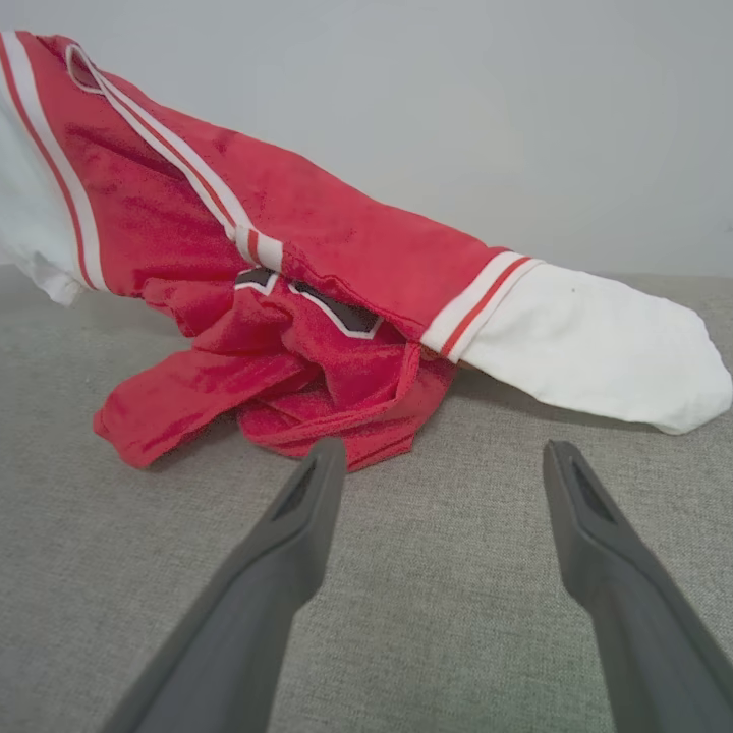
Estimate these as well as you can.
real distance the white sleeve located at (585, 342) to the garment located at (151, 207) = 22.7 centimeters
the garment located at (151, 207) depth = 25.7 centimeters
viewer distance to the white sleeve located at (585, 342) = 22.8 centimeters
